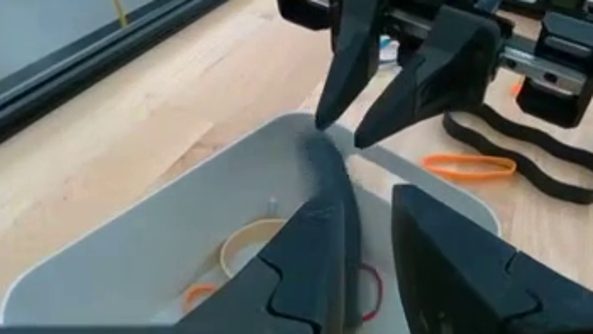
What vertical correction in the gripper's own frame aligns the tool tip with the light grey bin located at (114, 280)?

down: 10.6 cm

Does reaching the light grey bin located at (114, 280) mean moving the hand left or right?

left

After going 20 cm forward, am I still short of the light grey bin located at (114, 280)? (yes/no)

no

